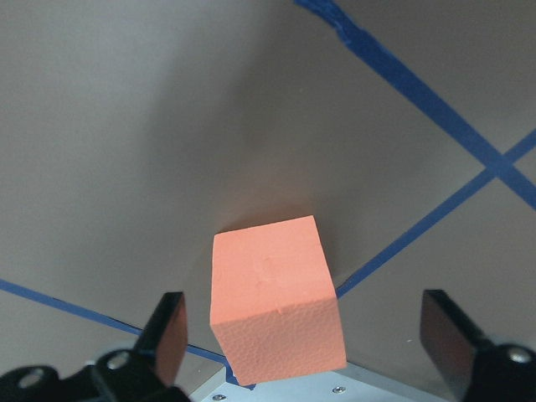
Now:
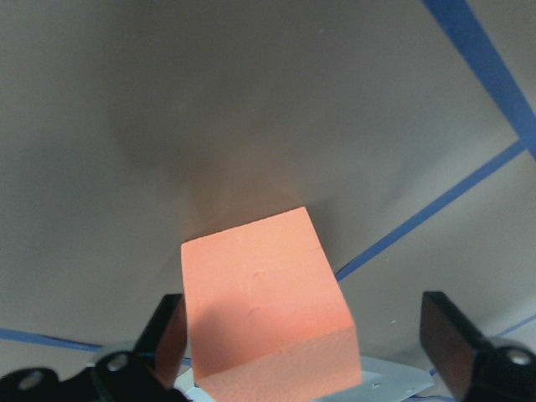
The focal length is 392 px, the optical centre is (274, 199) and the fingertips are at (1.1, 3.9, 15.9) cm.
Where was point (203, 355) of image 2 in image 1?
[220, 308]
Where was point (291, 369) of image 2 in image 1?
[285, 332]
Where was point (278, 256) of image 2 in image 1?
[286, 248]
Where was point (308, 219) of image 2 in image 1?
[314, 224]
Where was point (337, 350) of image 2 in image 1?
[323, 320]
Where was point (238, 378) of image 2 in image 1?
[243, 330]
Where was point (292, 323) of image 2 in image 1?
[289, 292]
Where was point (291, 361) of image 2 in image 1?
[286, 323]
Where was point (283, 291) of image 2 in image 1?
[285, 271]
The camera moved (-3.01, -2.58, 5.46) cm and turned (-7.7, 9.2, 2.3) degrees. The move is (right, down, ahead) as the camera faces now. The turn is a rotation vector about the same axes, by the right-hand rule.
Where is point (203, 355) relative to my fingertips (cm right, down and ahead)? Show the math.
Same point in image 1: (220, 308)
Lens distortion: small
With the camera's turn undone = (220, 308) rotated by (7.7, -9.2, -2.3) degrees = (160, 259)
Disparity in y = 259 − 355 = -96 px
Pixels from centre = 259 − 199 = 60 px
Depth = (focal length × move down − pixels from centre × move ahead) ÷ disparity = (392 × (-2.58) − 60 × 5.46) ÷ (-96) = (-1011.36 − 327.6) ÷ (-96) = -1338.96 ÷ (-96) = 13.9 cm
Right of the camera = (x − centre x) × depth ÷ focal length = (203 − 274) × 13.9 ÷ 392 = -2.5 cm
Down from the camera = (y − centre y) × depth ÷ focal length = (355 − 199) × 13.9 ÷ 392 = 5.5 cm
From the fingertips = (right, down, depth) − fingertips = (-2.5, 5.5, 13.9) − (1.1, 3.9, 15.9) = (-3.6, 1.6, -2.0) cm
Between the fingers? maybe
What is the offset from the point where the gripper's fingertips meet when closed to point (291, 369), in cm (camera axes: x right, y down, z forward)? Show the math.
Same point in image 1: (285, 332)
Lens distortion: small
With the camera's turn undone = (285, 332) rotated by (7.7, -9.2, -2.3) degrees = (227, 277)
Disparity in y = 277 − 369 = -92 px
Pixels from centre = 277 − 199 = 78 px
Depth = (focal length × move down − pixels from centre × move ahead) ÷ disparity = (392 × (-2.58) − 78 × 5.46) ÷ (-92) = (-1011.36 − 425.88) ÷ (-92) = -1437.24 ÷ (-92) = 15.6 cm
Right of the camera = (x − centre x) × depth ÷ focal length = (291 − 274) × 15.6 ÷ 392 = 0.7 cm
Down from the camera = (y − centre y) × depth ÷ focal length = (369 − 199) × 15.6 ÷ 392 = 6.8 cm
From the fingertips = (right, down, depth) − fingertips = (0.7, 6.8, 15.6) − (1.1, 3.9, 15.9) = (-0.4, 2.9, -0.3) cm
Between the fingers? no
